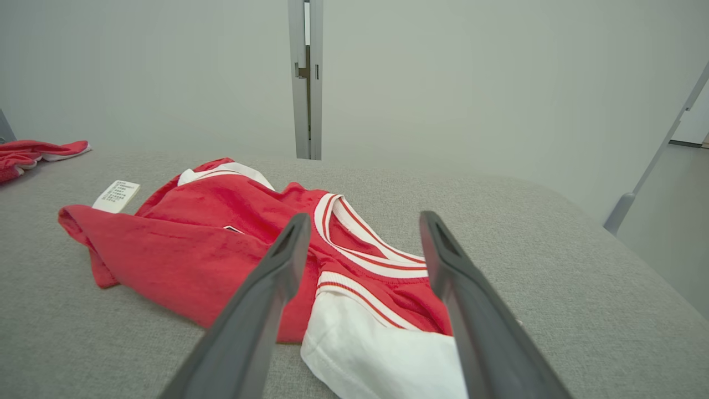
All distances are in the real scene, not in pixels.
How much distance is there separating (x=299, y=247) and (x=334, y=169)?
37.8 centimetres

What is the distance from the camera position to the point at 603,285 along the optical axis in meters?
0.279

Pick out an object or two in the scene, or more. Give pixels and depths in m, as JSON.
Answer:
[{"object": "shirt", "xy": [210, 233], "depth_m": 0.220}]

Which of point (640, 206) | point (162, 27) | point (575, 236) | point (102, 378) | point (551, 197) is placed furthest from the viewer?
point (640, 206)

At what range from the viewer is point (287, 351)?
198 millimetres

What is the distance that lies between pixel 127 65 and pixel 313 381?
0.945m

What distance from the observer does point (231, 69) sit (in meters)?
0.718

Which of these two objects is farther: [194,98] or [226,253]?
[194,98]

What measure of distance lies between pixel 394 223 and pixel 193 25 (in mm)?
733

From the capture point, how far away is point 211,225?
23.5 centimetres

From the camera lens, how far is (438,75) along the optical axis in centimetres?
69.2

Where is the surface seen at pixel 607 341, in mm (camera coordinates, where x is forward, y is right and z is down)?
(223, 217, 122)

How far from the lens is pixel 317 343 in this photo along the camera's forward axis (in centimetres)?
18.2

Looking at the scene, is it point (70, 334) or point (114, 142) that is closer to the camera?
point (70, 334)

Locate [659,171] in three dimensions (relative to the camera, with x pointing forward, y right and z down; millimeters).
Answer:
(745, 880, -77)

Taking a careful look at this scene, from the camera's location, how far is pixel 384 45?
0.669 metres

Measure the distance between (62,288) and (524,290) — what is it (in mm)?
420

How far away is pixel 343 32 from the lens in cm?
66.2
